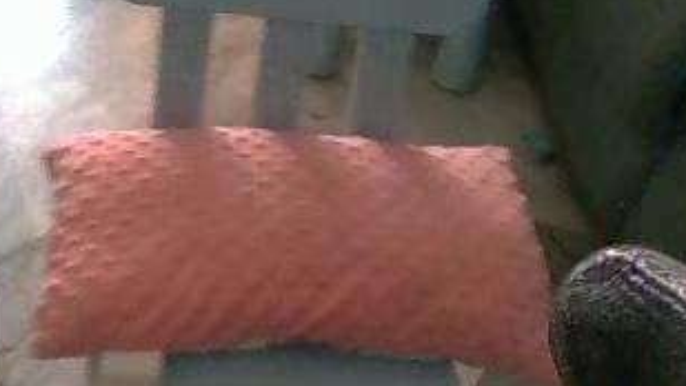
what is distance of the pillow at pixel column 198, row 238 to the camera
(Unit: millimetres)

About 714 mm.

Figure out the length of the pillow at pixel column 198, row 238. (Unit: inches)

16.0 in, roughly.

